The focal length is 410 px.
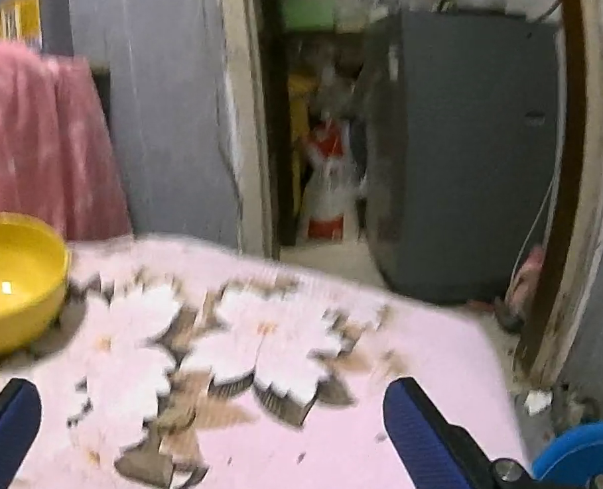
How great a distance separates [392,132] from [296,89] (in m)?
0.516

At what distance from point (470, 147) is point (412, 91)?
21.9 centimetres

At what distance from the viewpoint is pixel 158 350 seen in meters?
0.269

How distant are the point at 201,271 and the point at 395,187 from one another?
0.932m

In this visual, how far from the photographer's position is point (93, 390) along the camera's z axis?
0.237 meters

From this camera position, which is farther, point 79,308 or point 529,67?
point 529,67

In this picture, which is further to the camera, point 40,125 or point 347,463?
point 40,125

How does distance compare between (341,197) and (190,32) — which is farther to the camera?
(341,197)

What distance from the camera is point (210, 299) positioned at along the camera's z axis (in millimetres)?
308

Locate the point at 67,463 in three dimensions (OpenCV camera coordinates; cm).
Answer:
(-12.9, 12.8, 18.1)

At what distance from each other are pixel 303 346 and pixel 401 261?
3.086 feet

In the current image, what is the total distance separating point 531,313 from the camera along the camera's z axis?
93.4 centimetres

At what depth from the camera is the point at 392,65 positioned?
1039 millimetres

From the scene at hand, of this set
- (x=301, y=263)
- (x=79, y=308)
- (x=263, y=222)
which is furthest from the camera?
(x=301, y=263)

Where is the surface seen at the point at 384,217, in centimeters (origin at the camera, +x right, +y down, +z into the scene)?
(27.3, -9.0, 131.5)

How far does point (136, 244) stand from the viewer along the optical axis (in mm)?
406

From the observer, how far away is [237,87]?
641 mm

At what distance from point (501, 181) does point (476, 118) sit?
7.51 inches

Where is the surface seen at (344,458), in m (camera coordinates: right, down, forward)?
(0.029, 0.118, 0.206)

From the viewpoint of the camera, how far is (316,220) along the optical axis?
1.656 meters

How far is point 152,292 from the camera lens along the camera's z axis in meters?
0.317

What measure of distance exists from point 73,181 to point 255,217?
1.090ft

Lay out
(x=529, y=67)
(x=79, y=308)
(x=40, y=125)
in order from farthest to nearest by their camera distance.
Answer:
(x=529, y=67)
(x=40, y=125)
(x=79, y=308)
